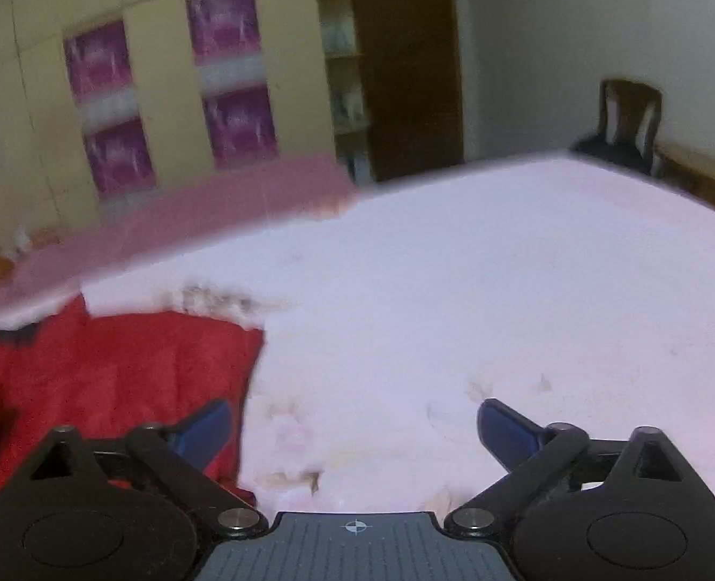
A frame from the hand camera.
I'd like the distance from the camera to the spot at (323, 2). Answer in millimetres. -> I'd say 2199 mm.
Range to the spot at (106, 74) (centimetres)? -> It's about 167.1 cm away.
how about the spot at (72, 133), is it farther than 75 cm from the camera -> yes
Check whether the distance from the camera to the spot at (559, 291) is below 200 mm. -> no
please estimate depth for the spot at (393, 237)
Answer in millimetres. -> Somewhere near 451 mm.
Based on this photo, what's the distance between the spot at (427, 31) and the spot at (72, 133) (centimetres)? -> Looks like 253.7 cm.
